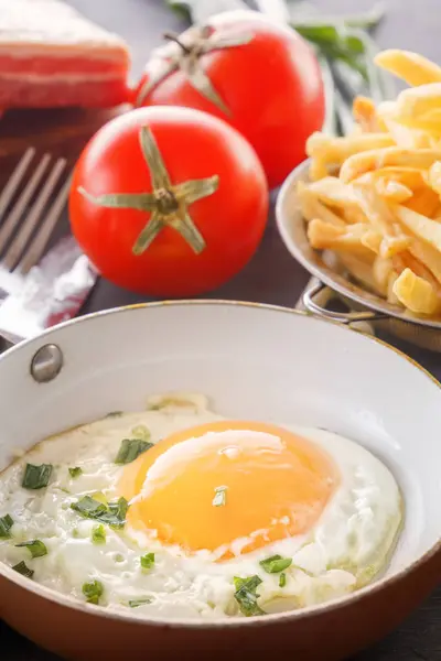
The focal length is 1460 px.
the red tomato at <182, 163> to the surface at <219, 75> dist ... 2.6 in
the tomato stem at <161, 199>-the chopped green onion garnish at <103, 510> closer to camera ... the chopped green onion garnish
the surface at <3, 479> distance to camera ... 13.4 in
